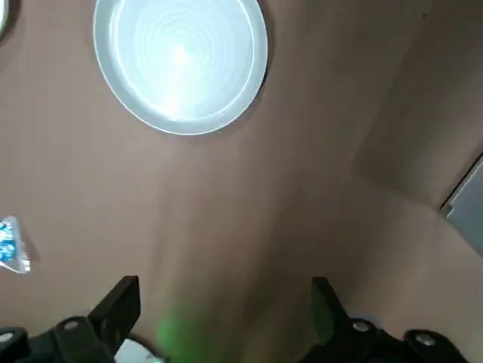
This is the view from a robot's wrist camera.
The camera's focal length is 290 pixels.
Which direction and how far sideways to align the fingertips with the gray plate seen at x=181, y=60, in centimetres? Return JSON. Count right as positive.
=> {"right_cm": -6.4}
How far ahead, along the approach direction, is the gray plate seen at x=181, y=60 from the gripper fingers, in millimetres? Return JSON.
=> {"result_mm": 192}
